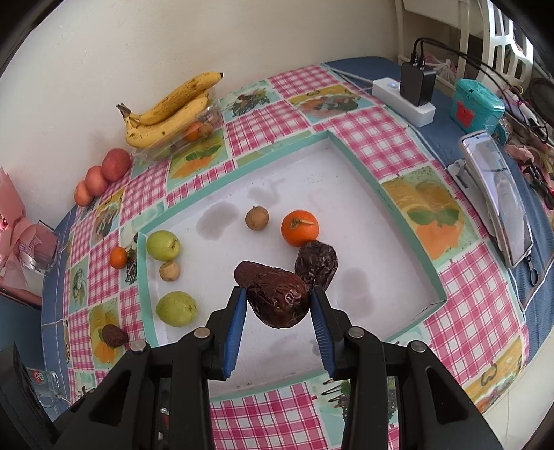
Comparing the wrinkled brown avocado at pixel 273,297 and point 100,244, the smaller distance from the camera belongs to the wrinkled brown avocado at pixel 273,297.
The actual distance between point 241,278 and the wrinkled brown avocado at pixel 273,297 is close to 3.0cm.
Of the two, point 243,334 and point 370,197, the farther is point 370,197.
For point 197,183 versus point 241,278, the deeper object is point 197,183.
The distance from point 293,55 to point 197,64 is 21.9cm.
The distance from the camera to point 293,55 is 38.7cm.
The estimated depth of point 197,64 from the camera is 34.7cm.
